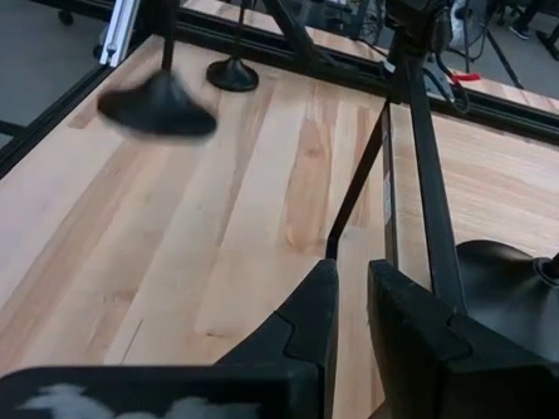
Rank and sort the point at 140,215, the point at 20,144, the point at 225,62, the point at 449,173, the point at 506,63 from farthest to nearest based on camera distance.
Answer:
1. the point at 506,63
2. the point at 225,62
3. the point at 20,144
4. the point at 140,215
5. the point at 449,173

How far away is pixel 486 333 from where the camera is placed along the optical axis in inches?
2.50

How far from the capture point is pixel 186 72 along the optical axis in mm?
533

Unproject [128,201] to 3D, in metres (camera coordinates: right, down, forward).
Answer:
(-0.127, -0.007, 0.365)

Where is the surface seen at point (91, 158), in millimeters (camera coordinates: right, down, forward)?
(-170, -46, 392)

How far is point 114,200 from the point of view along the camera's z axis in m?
0.363

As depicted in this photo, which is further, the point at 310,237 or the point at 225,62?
the point at 225,62

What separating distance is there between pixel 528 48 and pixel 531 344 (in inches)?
172.28

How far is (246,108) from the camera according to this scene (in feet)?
1.646

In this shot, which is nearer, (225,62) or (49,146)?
(49,146)

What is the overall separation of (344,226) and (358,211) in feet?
0.195

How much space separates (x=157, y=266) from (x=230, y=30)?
0.418 m

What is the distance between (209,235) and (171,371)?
0.322 meters

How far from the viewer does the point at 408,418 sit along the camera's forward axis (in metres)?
0.073

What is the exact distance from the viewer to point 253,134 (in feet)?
1.533

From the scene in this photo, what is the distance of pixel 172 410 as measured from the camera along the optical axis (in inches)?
1.46

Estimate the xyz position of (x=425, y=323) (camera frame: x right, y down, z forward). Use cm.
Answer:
(2.5, 2.0, 6.8)

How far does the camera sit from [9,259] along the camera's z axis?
1.009 feet

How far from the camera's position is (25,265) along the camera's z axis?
307mm

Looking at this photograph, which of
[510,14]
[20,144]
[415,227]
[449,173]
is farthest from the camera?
[510,14]

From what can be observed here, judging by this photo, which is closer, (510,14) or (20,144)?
(20,144)

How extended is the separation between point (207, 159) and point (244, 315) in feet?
0.584

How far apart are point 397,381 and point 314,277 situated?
0.028 meters
